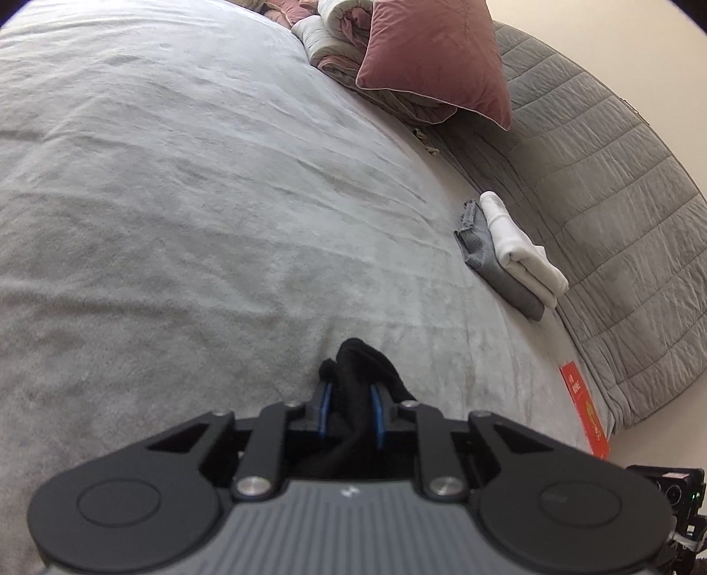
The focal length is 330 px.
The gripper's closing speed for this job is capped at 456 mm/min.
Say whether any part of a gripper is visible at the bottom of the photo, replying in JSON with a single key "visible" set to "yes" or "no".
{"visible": "yes"}
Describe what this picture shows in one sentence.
A black gripper holds or hovers over a piece of dark cloth on a bed with a grey cover, with folded white and grey cloths near its edge, pillows and bedding at the far end, and a grey quilted panel alongside.
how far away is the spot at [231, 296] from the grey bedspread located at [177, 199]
69 mm
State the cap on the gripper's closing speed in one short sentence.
The gripper's closing speed is capped at 456 mm/min.
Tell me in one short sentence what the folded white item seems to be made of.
It seems to be made of soft fabric, like a towel.
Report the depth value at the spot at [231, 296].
Estimated at 156 mm.
